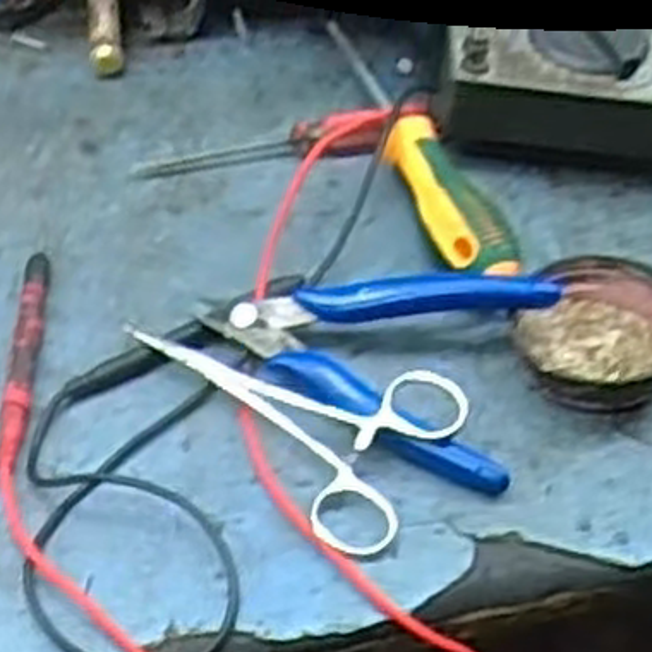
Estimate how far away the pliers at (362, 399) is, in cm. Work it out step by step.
Opposite edges: (202, 320), (555, 285)
Real size across the view ≈ 12.6 cm
Apparent size = √((555 - 202)² + (320 - 285)²) = 355 px
Focal length ≈ 1270 px
Depth = focal length · real size / apparent size = 1270 · 12.6 / 355 = 45.1 cm
